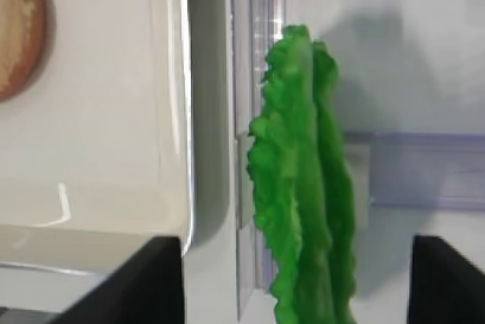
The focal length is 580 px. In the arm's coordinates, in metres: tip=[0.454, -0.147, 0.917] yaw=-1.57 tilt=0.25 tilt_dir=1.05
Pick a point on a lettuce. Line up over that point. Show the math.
Lettuce: at (306, 233)
Where the gripper would land: (334, 192)
Gap right in the image ≈ -0.006 m
Gap up in the image ≈ -0.008 m
Image right, in the arm's axes = (cos(yaw), sin(yaw)) = (cos(-1.57), sin(-1.57)) = (0.001, -1.000)
Image up, in the arm's axes = (-sin(yaw), cos(yaw)) = (1.000, 0.001)
Move = gap right · image right + gap up · image up = -0.006 · (0.001, -1.000) + (-0.008) · (1.000, 0.001) = (-0.008, 0.006) m
Target = tip + move = (0.454, -0.147) + (-0.008, 0.006) = (0.446, -0.141) m
Length of the move = √((-0.008)² + 0.006²) = 0.010 m
Already lined up (within 0.02 m)? 0.010 < 0.02, so yes
